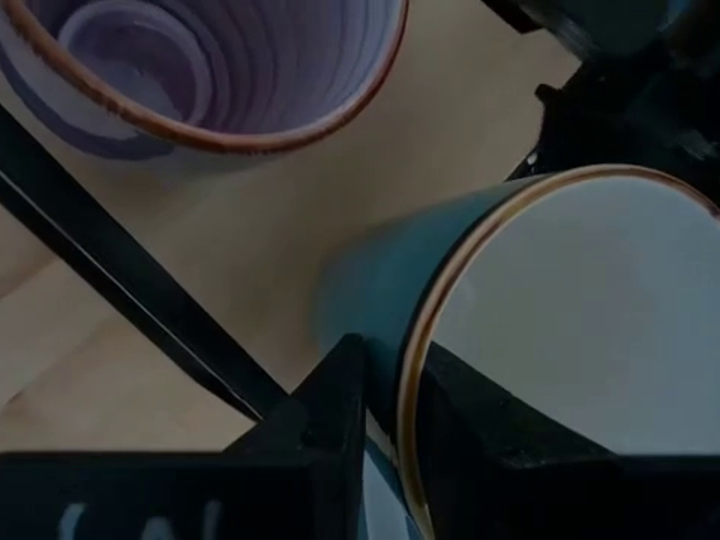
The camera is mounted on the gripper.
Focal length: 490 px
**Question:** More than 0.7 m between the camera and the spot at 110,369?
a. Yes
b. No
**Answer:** b

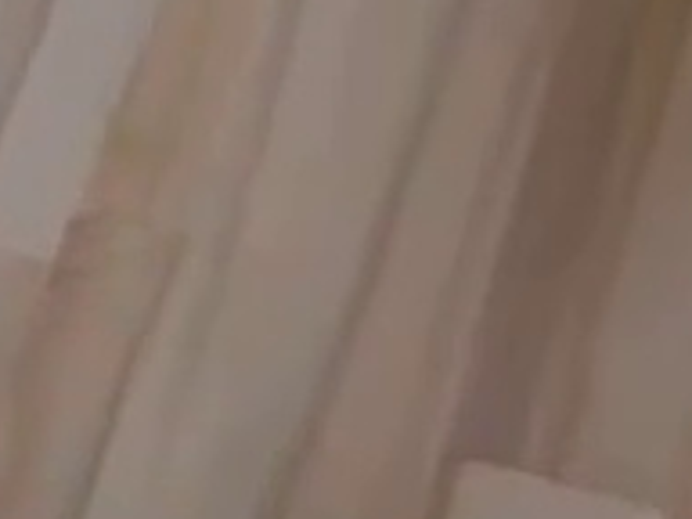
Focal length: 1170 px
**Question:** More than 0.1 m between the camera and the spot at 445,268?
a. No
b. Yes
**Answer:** b

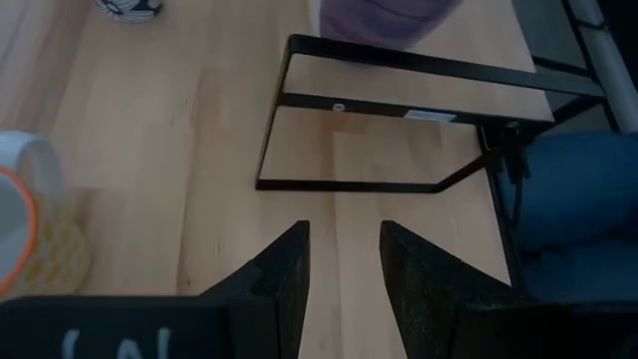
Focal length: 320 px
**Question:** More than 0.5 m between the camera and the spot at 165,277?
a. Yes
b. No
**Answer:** b

